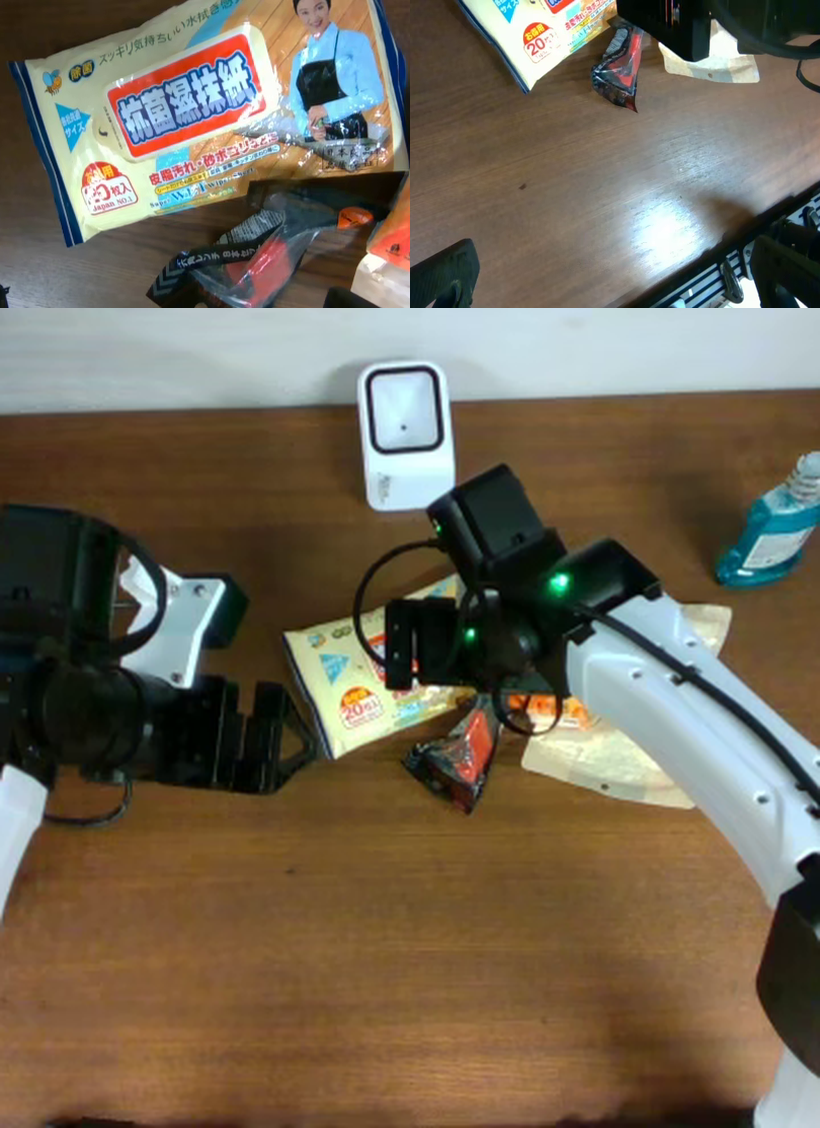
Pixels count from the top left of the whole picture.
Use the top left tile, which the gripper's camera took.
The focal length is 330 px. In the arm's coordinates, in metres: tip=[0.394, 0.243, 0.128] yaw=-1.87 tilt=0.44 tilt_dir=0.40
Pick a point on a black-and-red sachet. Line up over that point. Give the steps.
Black-and-red sachet: pixel (258, 268)
Spot straight below the gripper: (222, 214)
Offset right in the picture ≈ 0.025 m
Offset up in the picture ≈ -0.020 m
Picture right, in the arm's axes = (cos(yaw), sin(yaw)) = (cos(-1.87), sin(-1.87)) = (-0.295, -0.956)
Picture up, in the arm's axes = (-sin(yaw), cos(yaw)) = (0.956, -0.295)
Move = offset right × picture right + offset up × picture up = 0.025 × (-0.295, -0.956) + (-0.020) × (0.956, -0.295) = (-0.026, -0.018) m
New position = tip + move = (0.394, 0.243) + (-0.026, -0.018) = (0.368, 0.225) m
Distance to move = √((-0.026)² + (-0.018)²) = 0.032 m
Lined up before moving (within 0.02 m)? 0.032 ≥ 0.02, so no
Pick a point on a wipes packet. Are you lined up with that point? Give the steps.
Wipes packet: pixel (218, 121)
Spot straight below the gripper: (222, 214)
Offset right in the picture ≈ 0.000 m
Offset up in the picture ≈ 0.060 m
Picture right, in the arm's axes = (cos(yaw), sin(yaw)) = (cos(-1.87), sin(-1.87)) = (-0.295, -0.956)
Picture up, in the arm's axes = (-sin(yaw), cos(yaw)) = (0.956, -0.295)
Move = offset right × picture right + offset up × picture up = 0.000 × (-0.295, -0.956) + 0.060 × (0.956, -0.295) = (0.057, -0.018) m
New position = tip + move = (0.394, 0.243) + (0.057, -0.018) = (0.451, 0.225) m
Distance to move = √(0.057² + (-0.018)²) = 0.060 m
Lined up (within 0.02 m)? 0.060 ≥ 0.02, so no
